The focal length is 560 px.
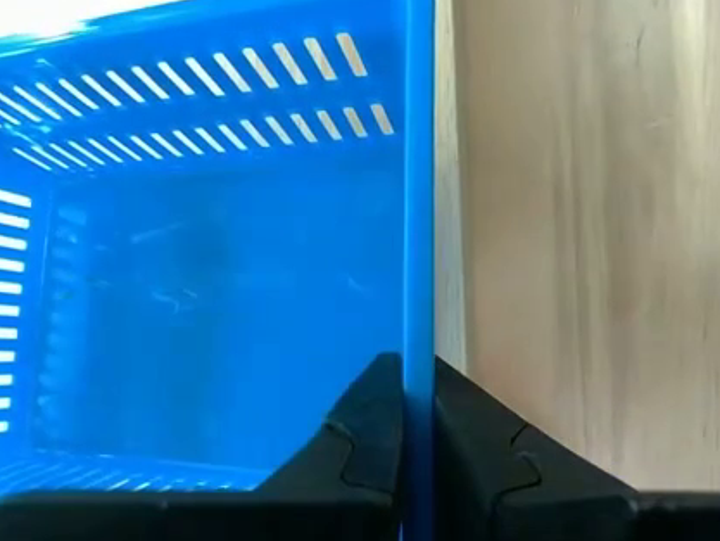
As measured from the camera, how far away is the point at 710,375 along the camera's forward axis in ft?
0.579

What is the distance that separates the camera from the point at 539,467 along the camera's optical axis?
6.2cm

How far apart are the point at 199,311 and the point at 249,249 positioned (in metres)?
0.028

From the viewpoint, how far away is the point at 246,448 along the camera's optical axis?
184mm

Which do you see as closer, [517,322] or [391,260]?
[391,260]

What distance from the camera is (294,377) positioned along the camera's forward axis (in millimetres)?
180

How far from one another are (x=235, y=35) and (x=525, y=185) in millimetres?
108

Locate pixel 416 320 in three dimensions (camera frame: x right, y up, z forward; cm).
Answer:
(0.9, -0.8, 9.0)

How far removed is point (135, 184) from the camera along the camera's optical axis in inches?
8.13

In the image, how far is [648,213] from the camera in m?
0.180

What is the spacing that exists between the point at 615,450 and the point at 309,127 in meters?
0.148

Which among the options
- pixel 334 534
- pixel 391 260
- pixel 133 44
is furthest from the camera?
pixel 391 260

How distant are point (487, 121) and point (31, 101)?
0.475ft

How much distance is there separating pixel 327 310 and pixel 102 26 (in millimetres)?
98

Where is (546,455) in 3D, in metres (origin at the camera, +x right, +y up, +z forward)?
(0.022, -0.022, 0.065)

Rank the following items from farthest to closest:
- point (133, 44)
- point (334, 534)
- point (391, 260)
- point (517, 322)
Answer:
point (517, 322)
point (391, 260)
point (133, 44)
point (334, 534)

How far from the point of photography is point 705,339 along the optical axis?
17.6 centimetres

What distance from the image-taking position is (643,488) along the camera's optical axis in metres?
0.186

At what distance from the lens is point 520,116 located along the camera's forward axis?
0.192 meters

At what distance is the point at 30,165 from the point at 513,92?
0.176 meters

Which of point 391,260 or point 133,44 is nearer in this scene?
point 133,44

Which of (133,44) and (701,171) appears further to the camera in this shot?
(701,171)

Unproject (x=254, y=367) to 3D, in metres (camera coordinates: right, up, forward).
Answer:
(-0.035, -0.032, 0.186)
